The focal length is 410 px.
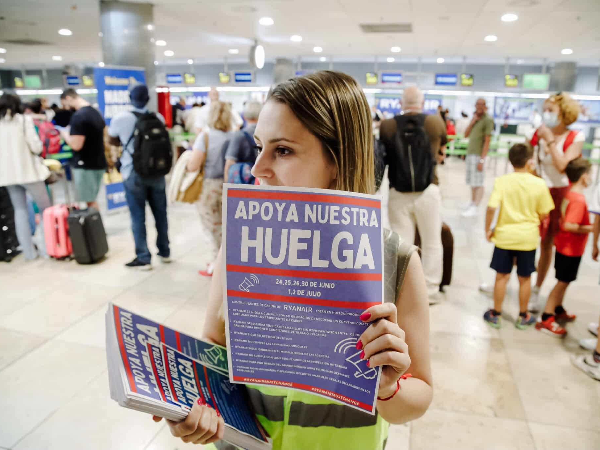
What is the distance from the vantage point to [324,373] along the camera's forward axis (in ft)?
2.30

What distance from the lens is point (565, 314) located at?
338 centimetres

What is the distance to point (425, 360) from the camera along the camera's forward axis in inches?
35.8

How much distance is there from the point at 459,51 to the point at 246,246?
15.1 meters

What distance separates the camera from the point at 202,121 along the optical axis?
6859 millimetres

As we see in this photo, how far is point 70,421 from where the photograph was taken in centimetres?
228

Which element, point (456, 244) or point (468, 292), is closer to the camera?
point (468, 292)

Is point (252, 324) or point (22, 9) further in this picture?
point (22, 9)

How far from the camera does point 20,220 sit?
4.51m

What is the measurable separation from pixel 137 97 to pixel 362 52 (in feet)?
41.1

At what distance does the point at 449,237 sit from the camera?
12.5 feet

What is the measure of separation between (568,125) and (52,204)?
5351 millimetres

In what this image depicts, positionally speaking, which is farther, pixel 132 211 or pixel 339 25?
pixel 339 25

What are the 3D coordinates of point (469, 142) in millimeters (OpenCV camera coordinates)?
(2777, -1351, 6727)

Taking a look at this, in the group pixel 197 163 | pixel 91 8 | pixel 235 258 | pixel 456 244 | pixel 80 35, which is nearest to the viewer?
pixel 235 258

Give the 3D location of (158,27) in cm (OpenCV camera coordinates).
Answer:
(-340, -474, 1003)

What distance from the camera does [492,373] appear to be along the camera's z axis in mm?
2700

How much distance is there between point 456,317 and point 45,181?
14.8 ft

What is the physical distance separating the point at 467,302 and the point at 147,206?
5.56m

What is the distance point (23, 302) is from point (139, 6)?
484cm

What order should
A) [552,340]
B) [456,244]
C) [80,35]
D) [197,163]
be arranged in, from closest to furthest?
1. [552,340]
2. [197,163]
3. [456,244]
4. [80,35]

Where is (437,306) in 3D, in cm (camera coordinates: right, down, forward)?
(121, 72, 363)

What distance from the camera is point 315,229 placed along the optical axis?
62 centimetres
